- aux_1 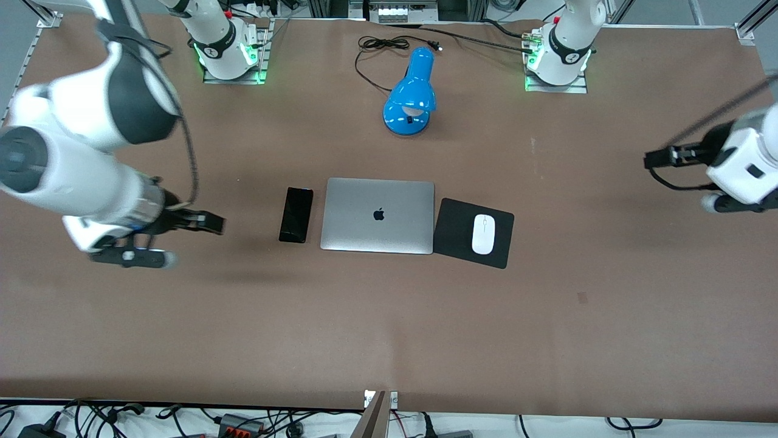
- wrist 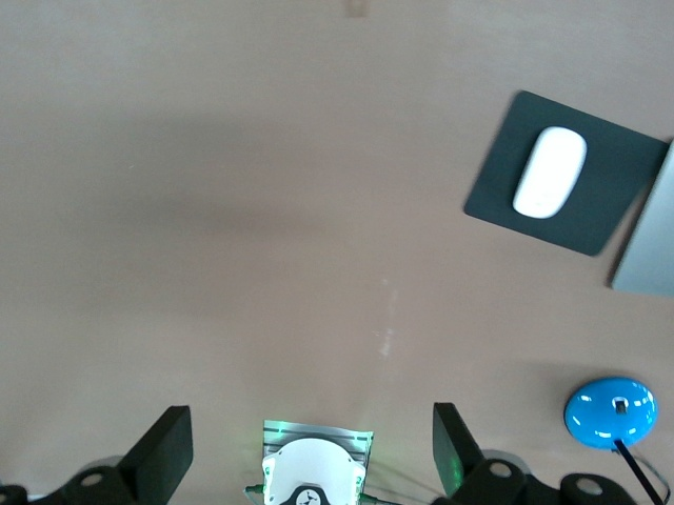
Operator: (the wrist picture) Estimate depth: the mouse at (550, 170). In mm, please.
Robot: 487 millimetres.
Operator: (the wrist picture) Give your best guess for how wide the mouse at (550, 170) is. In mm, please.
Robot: 63 millimetres.
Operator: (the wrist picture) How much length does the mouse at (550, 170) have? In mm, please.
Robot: 111 millimetres.
